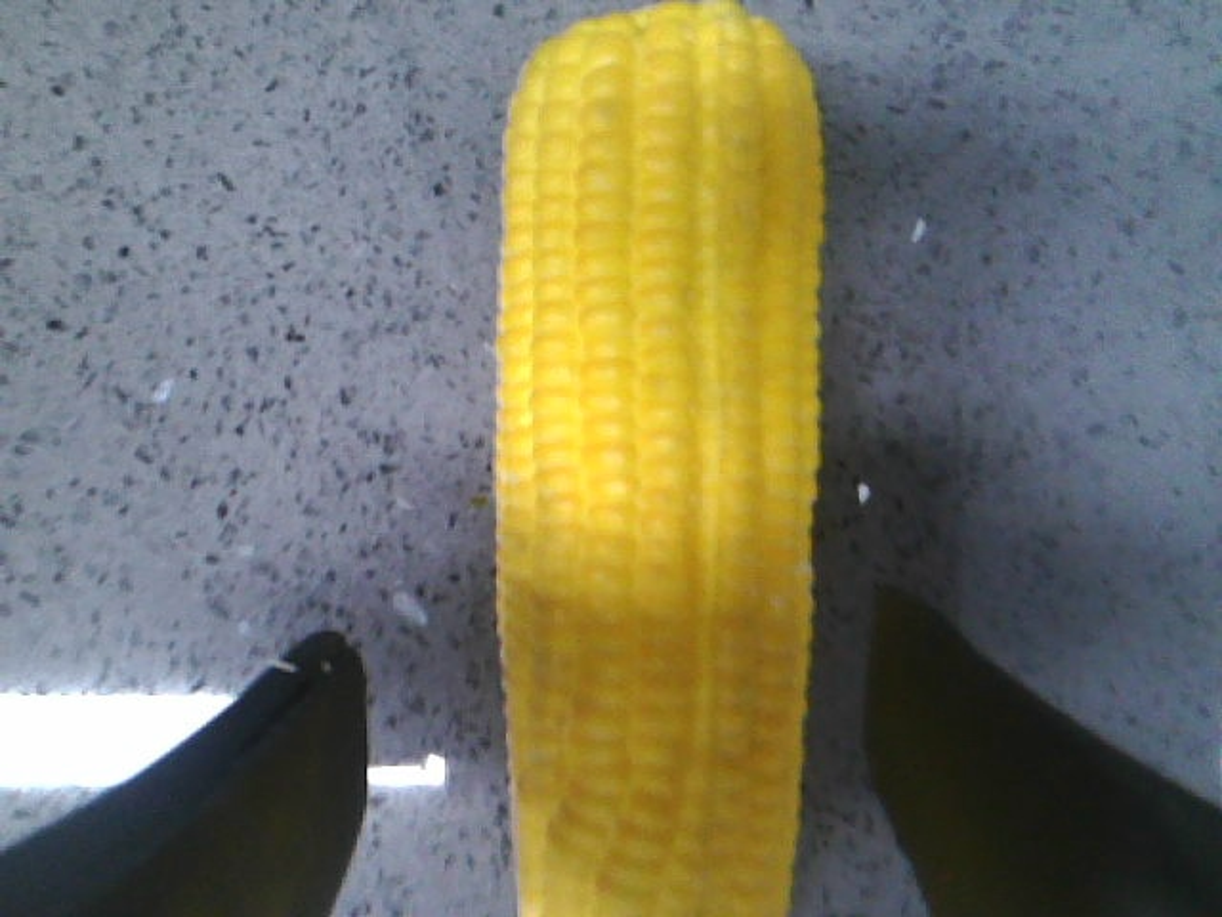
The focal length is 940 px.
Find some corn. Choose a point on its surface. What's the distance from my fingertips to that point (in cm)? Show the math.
Where the fingertips would meet: at (629, 694), depth ≈ 11.7 cm
Corn: at (659, 409), depth ≈ 13.0 cm
Ahead = object depth − fingertip depth = 13.0 − 11.7 = 1.3 cm
Right of the fingertips ≈ 0.5 cm
Down from the fingertips ≈ -3.6 cm
Straight-line distance = √(ahead² + right² + down²) = √(1.3² + 0.5² + (-3.6)²) = 3.9 cm
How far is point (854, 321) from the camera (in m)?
0.181
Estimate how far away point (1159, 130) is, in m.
0.190
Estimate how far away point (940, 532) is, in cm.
18.0
